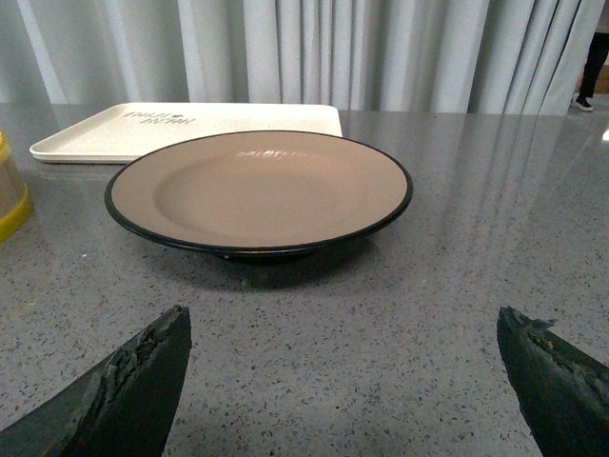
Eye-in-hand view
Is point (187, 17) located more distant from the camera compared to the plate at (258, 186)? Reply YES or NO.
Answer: YES
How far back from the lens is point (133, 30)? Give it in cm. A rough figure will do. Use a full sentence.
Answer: Point (133, 30) appears at a camera distance of 64 centimeters.
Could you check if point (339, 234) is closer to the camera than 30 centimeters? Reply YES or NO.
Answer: YES
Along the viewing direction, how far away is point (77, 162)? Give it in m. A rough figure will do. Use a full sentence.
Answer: Along the camera's viewing axis, point (77, 162) is 0.43 meters out.
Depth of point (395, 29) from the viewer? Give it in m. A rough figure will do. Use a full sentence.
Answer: The distance between the lens and point (395, 29) is 0.62 meters.
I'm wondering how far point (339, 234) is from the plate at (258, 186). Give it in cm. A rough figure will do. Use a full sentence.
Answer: The plate at (258, 186) and point (339, 234) sit about 14 centimeters from each other.
